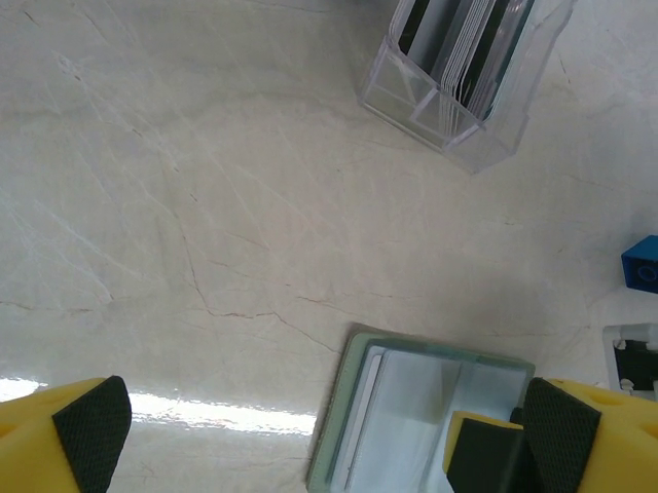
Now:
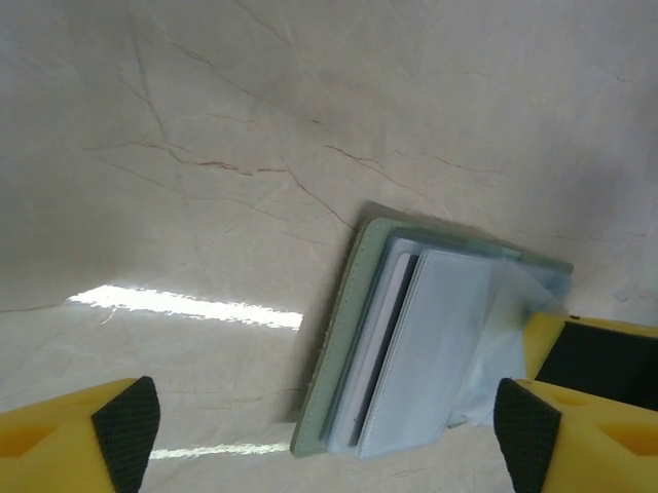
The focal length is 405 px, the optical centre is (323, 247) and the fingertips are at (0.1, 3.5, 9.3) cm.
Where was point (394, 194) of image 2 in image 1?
[345, 319]
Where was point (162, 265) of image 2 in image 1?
[204, 373]
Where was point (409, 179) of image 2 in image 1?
[355, 308]
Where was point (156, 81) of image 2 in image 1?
[200, 278]
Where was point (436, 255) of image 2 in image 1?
[396, 354]
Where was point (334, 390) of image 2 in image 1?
[334, 448]
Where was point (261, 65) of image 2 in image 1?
[253, 261]
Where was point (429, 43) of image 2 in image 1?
[352, 232]
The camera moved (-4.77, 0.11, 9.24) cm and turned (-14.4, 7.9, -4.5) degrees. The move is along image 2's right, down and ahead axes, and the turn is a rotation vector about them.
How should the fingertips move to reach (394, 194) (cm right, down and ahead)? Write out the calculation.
Same point in image 1: (345, 319)
Lens distortion: small
Without the rotation = (345, 319) rotated by (14.4, -7.9, 4.5) degrees = (287, 216)
Shift in x = 287 − 394 = -107 px
Pixels from centre = 287 − 323 = -36 px
Depth = (focal length × move right − pixels from centre × move ahead) / shift = (405 × (-4.77) − (-36) × 9.24) / (-107) = (-1931.85 − (-332.64)) / (-107) = -1599.21 / (-107) = 14.9 cm
Right of the camera = (x − centre x) × depth / focal length = (394 − 323) × 14.9 / 405 = 2.6 cm
Down from the camera = (y − centre y) × depth / focal length = (194 − 247) × 14.9 / 405 = -1.9 cm
From the fingertips = (right, down, depth) − fingertips = (2.6, -1.9, 14.9) − (0.1, 3.5, 9.3) = (2.5, -5.4, 5.6) cm
Between the fingers? no
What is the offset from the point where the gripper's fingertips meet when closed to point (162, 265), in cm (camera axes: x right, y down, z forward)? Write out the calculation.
Same point in image 1: (204, 373)
Lens distortion: small
Without the rotation = (204, 373) rotated by (14.4, -7.9, 4.5) degrees = (141, 259)
Shift in x = 141 − 162 = -21 px
Pixels from centre = 141 − 323 = -182 px
Depth = (focal length × move right − pixels from centre × move ahead) / shift = (405 × (-4.77) − (-182) × 9.24) / (-21) = (-1931.85 − (-1681.68)) / (-21) = -250.17 / (-21) = 11.9 cm
Right of the camera = (x − centre x) × depth / focal length = (162 − 323) × 11.9 / 405 = -4.7 cm
Down from the camera = (y − centre y) × depth / focal length = (265 − 247) × 11.9 / 405 = 0.5 cm
From the fingertips = (right, down, depth) − fingertips = (-4.7, 0.5, 11.9) − (0.1, 3.5, 9.3) = (-4.8, -3.0, 2.6) cm
Between the fingers? no
